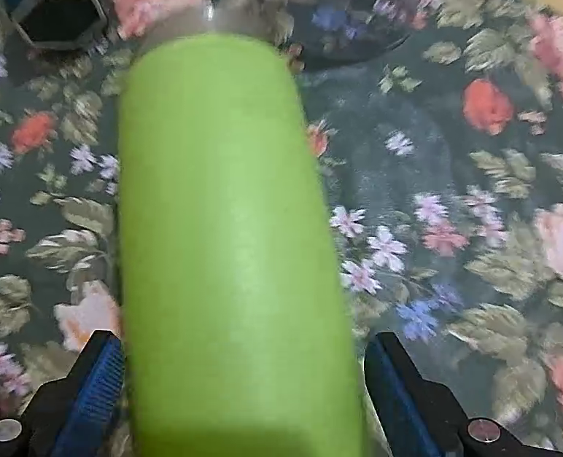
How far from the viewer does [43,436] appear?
72 millimetres

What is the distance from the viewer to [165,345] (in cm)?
11.1

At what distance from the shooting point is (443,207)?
0.168 meters

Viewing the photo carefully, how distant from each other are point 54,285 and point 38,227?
2.7 cm

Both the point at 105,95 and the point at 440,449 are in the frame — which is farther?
the point at 105,95

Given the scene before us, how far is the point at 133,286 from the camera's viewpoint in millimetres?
122

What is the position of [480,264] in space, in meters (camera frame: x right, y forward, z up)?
(0.077, 0.161, -0.013)

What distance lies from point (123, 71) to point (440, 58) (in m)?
0.148

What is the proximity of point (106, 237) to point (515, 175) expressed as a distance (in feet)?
0.556

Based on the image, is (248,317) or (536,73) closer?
(248,317)

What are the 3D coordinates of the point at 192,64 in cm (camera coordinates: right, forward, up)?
(-2.8, 13.8, 5.3)

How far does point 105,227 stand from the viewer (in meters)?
0.167

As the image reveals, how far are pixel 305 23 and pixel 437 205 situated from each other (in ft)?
0.317

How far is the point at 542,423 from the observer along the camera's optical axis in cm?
14.2

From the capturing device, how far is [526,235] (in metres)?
0.165

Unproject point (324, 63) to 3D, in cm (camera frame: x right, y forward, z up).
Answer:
(2.0, 19.0, 7.3)

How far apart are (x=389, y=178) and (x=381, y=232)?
0.023 meters

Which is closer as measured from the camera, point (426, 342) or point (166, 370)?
point (166, 370)

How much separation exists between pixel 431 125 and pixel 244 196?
3.88 inches

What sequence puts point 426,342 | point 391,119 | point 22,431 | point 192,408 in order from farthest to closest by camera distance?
point 391,119
point 426,342
point 192,408
point 22,431

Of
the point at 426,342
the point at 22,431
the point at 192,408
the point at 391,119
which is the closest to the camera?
the point at 22,431

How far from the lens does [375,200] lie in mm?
169

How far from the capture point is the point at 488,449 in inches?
2.81
